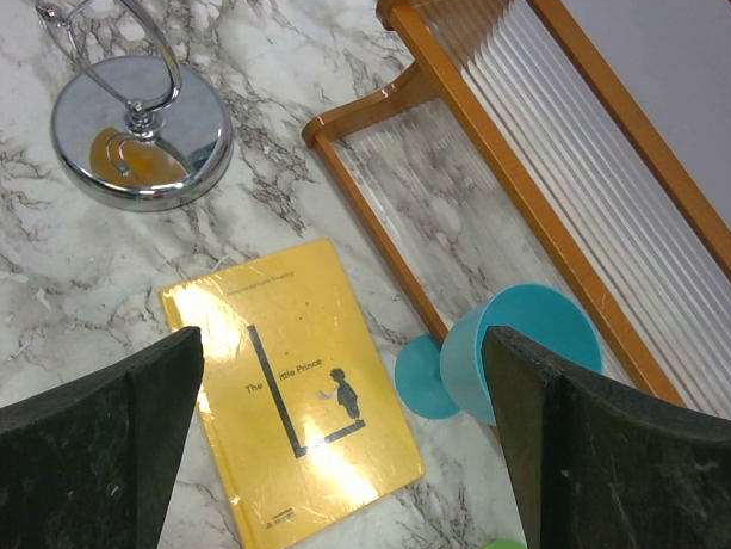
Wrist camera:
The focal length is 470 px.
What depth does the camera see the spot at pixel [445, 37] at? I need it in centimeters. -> 38
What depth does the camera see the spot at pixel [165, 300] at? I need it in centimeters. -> 37
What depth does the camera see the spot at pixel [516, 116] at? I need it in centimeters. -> 49
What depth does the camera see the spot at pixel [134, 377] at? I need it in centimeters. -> 10
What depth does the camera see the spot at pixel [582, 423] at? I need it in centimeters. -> 8
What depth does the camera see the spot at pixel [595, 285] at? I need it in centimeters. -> 29
